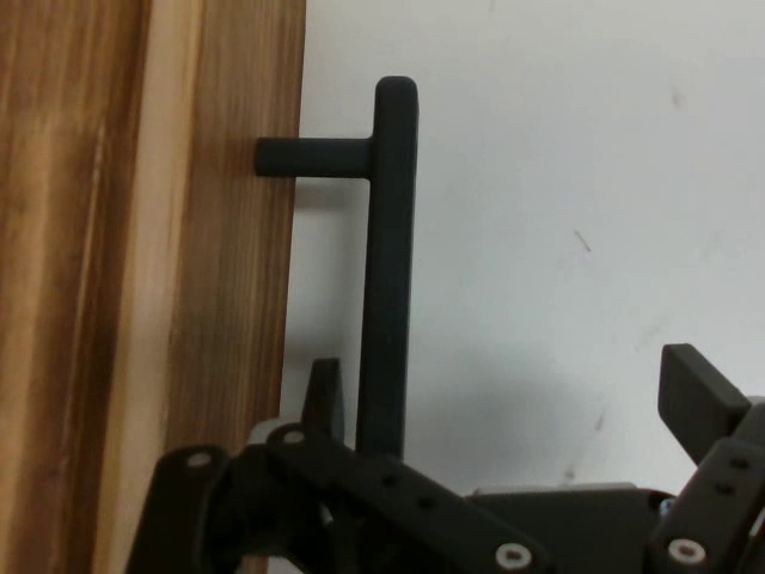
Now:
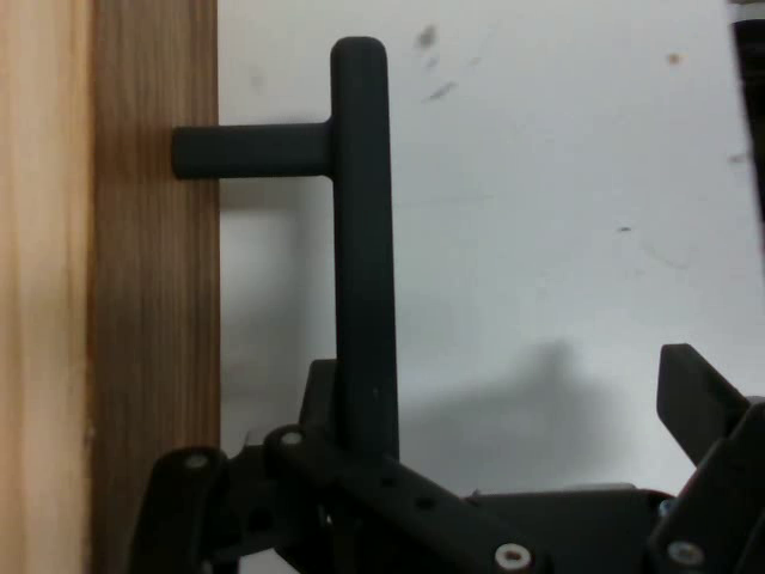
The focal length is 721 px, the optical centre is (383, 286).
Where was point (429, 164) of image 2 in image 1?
out of view
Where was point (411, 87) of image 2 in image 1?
out of view
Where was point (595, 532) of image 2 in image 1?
on the gripper
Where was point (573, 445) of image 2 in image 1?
out of view
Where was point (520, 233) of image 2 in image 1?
out of view
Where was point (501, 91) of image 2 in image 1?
out of view
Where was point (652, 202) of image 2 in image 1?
out of view
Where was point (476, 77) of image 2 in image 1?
out of view
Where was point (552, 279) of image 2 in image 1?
out of view
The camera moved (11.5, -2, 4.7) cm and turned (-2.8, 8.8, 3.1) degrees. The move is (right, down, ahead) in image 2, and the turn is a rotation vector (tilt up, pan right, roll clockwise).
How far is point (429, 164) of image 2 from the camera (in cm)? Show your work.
Same point in image 1: out of view, so can't triangulate
Estimated depth ≈ 24.3 cm
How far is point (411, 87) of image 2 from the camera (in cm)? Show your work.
Same point in image 1: out of view, so can't triangulate
Estimated depth ≈ 24.5 cm
